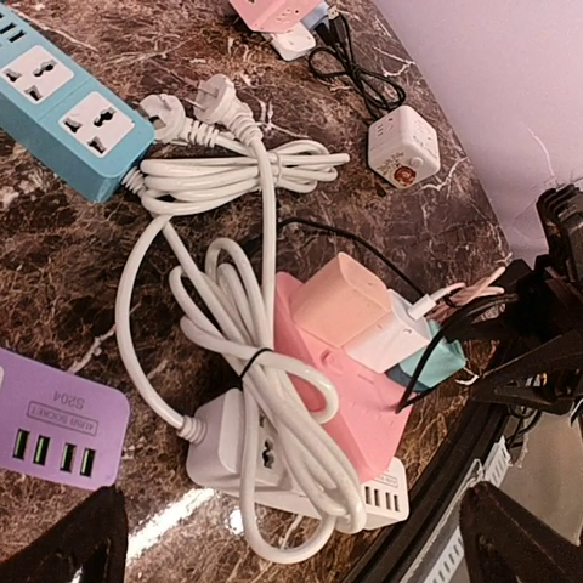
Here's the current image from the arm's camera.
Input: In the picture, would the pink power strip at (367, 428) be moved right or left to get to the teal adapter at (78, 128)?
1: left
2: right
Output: 1
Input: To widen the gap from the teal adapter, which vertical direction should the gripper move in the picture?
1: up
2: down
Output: 2
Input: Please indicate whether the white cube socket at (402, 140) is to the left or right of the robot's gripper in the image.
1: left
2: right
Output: 2
